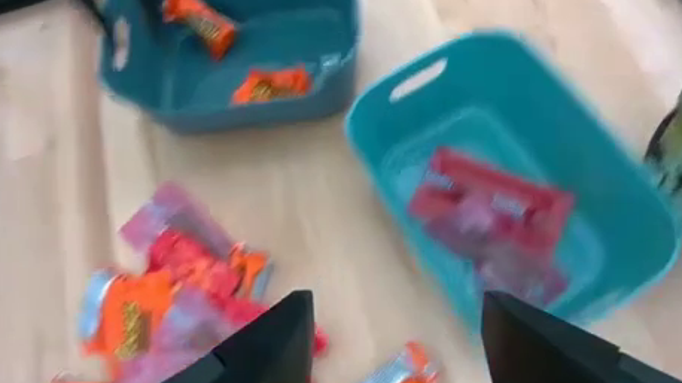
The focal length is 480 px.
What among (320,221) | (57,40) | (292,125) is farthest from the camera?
(57,40)

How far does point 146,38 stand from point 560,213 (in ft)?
1.259

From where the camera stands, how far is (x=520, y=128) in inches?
15.04

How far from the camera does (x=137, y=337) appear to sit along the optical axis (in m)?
0.356

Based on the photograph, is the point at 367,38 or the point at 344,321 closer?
the point at 344,321

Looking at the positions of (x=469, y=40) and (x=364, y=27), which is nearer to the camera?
(x=469, y=40)

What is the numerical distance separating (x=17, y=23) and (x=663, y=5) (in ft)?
2.087

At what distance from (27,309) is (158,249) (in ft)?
0.416

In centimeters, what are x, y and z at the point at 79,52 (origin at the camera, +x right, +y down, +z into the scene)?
(-26.2, -13.8, 50.0)

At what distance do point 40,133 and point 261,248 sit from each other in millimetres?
252

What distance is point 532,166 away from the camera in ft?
1.251

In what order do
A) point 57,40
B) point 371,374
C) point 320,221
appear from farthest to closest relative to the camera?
point 57,40, point 320,221, point 371,374

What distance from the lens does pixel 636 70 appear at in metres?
0.409

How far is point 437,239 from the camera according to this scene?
0.368 m

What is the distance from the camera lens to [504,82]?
1.220 feet

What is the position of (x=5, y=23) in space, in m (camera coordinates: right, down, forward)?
(-0.354, -0.176, 0.529)

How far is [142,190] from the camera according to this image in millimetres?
427

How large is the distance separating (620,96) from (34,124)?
0.531 metres

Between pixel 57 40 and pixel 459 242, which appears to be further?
pixel 57 40

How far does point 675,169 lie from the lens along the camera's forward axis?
305 millimetres

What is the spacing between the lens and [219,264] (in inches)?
14.38

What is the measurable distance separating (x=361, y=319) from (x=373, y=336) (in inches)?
0.59

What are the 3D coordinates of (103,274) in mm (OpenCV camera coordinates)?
(-188, 67, 383)
